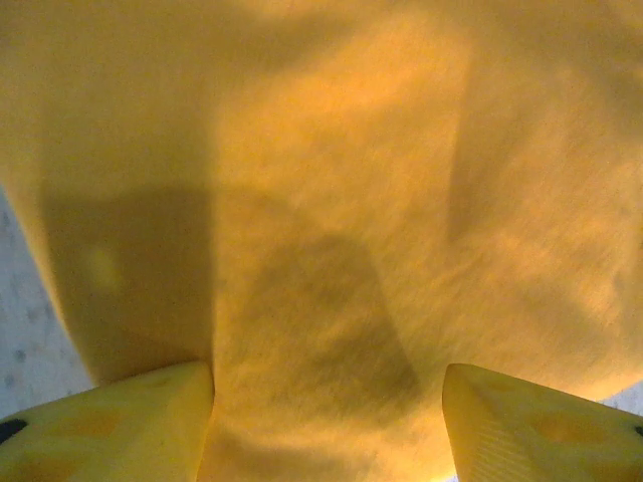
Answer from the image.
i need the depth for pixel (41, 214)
Approximately 8.8 centimetres.
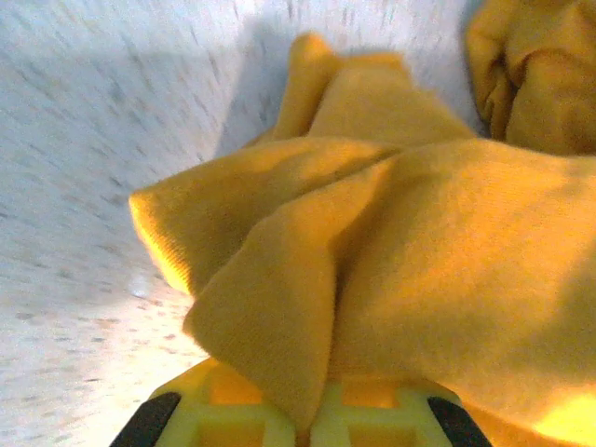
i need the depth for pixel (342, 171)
Approximately 8.4 centimetres.
